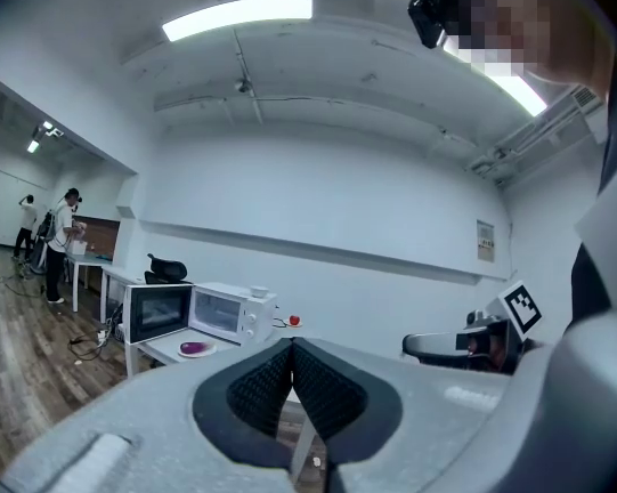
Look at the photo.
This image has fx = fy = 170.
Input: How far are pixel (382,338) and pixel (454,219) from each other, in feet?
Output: Approx. 5.9 ft
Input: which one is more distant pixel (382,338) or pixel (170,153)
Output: Pixel (170,153)
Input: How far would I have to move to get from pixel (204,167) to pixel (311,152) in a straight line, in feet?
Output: Approx. 4.9 ft
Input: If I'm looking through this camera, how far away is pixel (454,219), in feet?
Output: Approx. 6.3 ft
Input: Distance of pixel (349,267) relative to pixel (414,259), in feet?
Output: Approx. 2.5 ft
